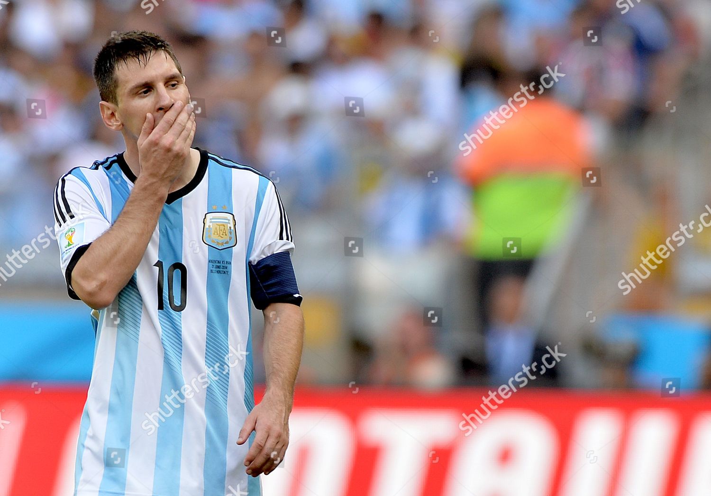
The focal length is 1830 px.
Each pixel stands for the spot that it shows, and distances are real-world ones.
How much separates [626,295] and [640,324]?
11.0 inches

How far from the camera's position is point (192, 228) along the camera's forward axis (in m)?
5.52

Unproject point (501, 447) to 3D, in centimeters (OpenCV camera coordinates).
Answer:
(76, 104, 959)

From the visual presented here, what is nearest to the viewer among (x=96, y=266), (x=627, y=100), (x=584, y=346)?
(x=96, y=266)

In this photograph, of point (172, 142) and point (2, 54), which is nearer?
point (172, 142)

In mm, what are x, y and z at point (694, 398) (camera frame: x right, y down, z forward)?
(1812, 805, 9789)

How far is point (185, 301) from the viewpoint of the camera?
5.42 meters

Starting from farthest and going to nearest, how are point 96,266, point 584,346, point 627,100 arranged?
point 627,100 > point 584,346 > point 96,266

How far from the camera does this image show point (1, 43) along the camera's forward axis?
1461cm

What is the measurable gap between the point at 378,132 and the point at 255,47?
169 cm

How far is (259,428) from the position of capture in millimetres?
5137

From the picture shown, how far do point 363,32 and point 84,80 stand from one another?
229 centimetres

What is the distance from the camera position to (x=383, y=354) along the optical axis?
1223 cm

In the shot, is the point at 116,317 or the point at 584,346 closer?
the point at 116,317

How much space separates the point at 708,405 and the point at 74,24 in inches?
284

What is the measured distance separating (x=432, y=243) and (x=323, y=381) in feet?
5.21

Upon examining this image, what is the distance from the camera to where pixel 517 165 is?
1310cm

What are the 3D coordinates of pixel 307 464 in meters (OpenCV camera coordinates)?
(-0.25, 1.13, 9.53)

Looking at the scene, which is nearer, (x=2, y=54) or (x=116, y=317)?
(x=116, y=317)

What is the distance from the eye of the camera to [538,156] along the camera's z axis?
13133mm

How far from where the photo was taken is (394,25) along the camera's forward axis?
48.6 feet

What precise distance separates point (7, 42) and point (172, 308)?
31.6ft

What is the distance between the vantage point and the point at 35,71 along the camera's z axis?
571 inches
